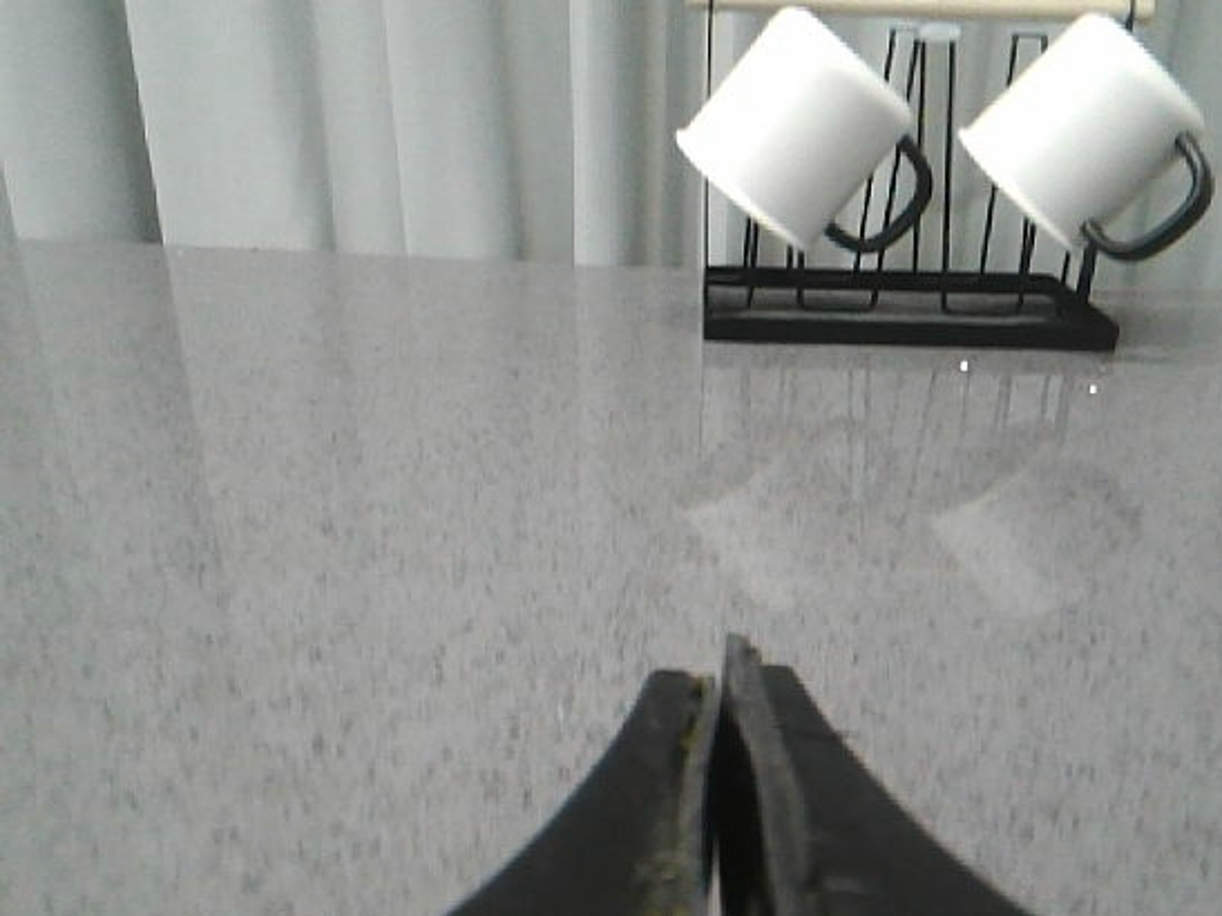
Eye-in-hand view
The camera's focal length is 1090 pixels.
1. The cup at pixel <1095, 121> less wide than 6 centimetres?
No
